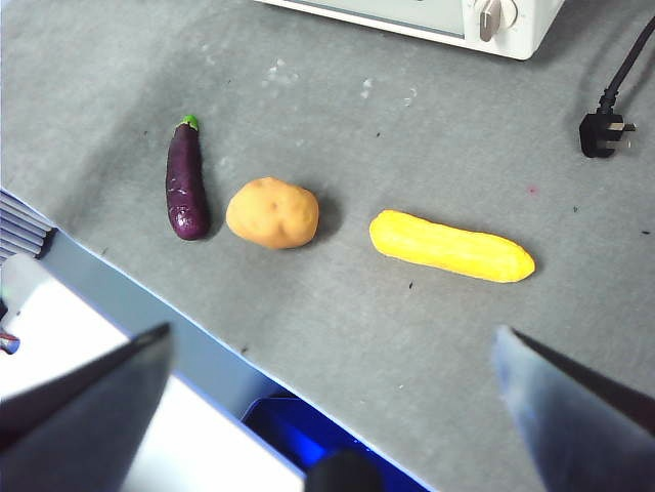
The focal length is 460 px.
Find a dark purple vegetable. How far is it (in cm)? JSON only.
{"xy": [185, 190], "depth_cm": 47.1}
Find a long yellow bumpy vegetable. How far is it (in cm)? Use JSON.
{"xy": [403, 236], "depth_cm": 37.9}
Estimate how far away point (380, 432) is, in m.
0.362
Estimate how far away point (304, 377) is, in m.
0.396
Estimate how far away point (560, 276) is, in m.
0.364
